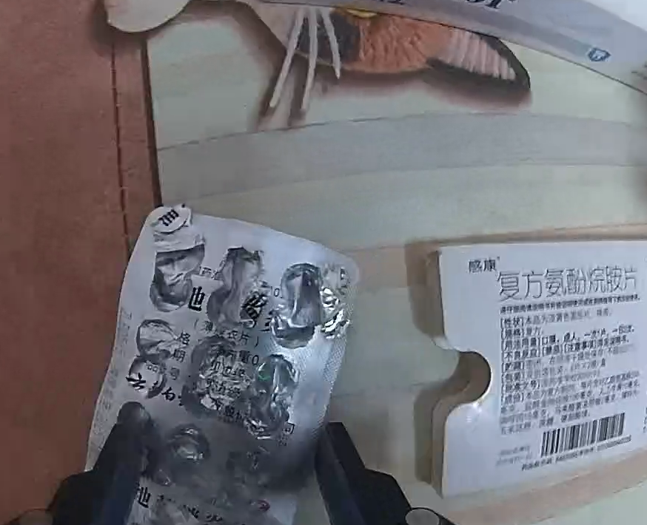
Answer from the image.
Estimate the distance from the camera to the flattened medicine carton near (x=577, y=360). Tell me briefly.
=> Estimated at 12.6 centimeters.
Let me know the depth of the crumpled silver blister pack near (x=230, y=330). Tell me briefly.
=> 12.0 centimeters.
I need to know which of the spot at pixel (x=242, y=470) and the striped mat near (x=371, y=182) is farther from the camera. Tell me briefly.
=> Probably the striped mat near (x=371, y=182).
